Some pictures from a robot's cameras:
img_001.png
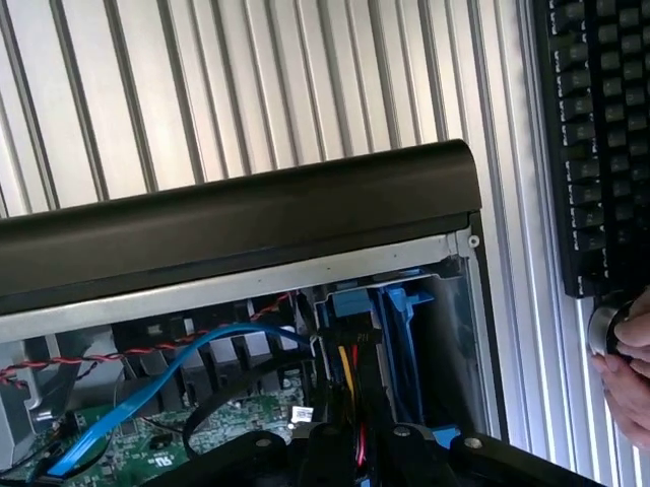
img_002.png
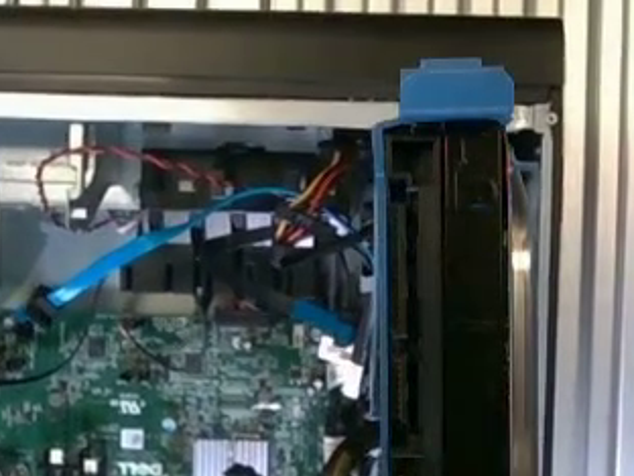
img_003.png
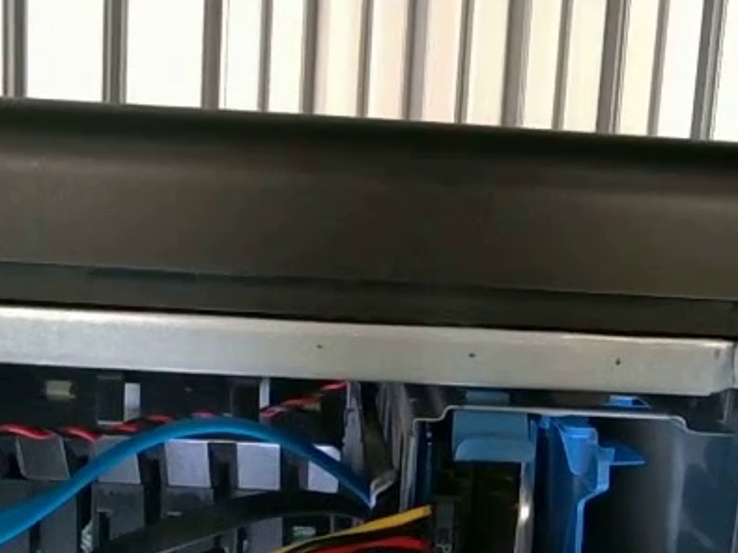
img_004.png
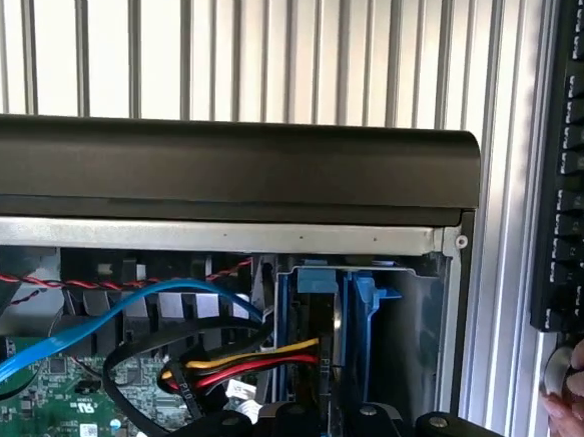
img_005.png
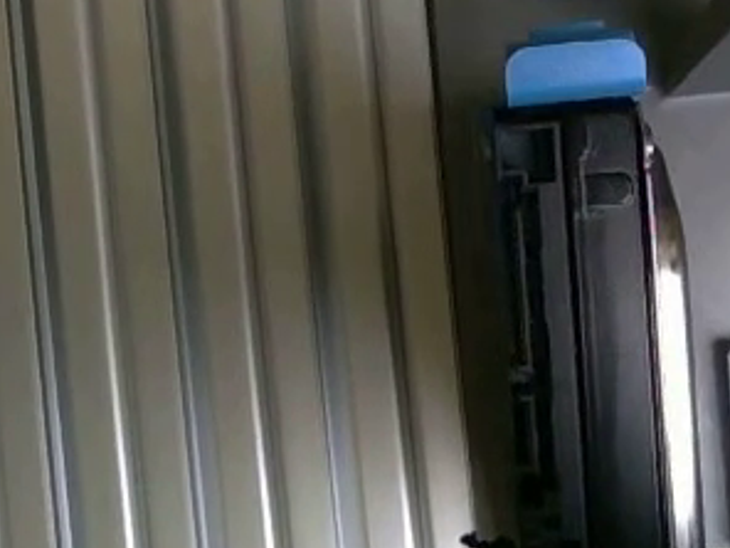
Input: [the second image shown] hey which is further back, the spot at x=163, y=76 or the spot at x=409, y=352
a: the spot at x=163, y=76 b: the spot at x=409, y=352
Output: a: the spot at x=163, y=76
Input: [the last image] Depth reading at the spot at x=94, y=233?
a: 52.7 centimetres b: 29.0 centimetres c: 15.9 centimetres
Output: b: 29.0 centimetres
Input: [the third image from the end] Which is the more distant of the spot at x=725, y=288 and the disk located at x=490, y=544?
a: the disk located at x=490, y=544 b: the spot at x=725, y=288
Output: a: the disk located at x=490, y=544
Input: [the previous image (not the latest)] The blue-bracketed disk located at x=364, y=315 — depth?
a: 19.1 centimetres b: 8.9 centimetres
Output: a: 19.1 centimetres
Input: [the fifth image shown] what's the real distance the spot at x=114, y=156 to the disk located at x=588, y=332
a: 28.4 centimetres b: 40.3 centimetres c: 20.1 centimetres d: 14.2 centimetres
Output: c: 20.1 centimetres
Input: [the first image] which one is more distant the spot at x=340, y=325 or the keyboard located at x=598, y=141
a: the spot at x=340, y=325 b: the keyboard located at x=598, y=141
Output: b: the keyboard located at x=598, y=141
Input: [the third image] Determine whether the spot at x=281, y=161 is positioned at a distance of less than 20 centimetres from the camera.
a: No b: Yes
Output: b: Yes
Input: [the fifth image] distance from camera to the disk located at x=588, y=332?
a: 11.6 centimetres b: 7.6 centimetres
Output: a: 11.6 centimetres
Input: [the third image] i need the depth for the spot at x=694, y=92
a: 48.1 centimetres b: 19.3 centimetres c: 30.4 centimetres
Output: c: 30.4 centimetres
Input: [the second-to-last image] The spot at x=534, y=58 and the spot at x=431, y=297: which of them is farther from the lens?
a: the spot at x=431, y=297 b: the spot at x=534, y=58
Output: b: the spot at x=534, y=58
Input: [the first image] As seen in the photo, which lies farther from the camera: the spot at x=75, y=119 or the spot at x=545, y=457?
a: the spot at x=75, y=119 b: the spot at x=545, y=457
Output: b: the spot at x=545, y=457
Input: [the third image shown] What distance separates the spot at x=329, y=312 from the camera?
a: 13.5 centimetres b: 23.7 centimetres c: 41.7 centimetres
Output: a: 13.5 centimetres
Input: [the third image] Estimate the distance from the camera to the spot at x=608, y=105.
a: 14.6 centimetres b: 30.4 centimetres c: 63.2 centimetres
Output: b: 30.4 centimetres
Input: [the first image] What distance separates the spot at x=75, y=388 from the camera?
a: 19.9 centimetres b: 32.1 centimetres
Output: b: 32.1 centimetres
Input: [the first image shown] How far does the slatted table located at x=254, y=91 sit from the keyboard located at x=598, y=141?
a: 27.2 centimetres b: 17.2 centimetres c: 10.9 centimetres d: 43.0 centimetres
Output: a: 27.2 centimetres
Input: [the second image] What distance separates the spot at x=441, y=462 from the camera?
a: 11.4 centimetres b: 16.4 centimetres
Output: a: 11.4 centimetres
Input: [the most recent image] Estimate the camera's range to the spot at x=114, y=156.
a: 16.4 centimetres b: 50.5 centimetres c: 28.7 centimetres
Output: c: 28.7 centimetres
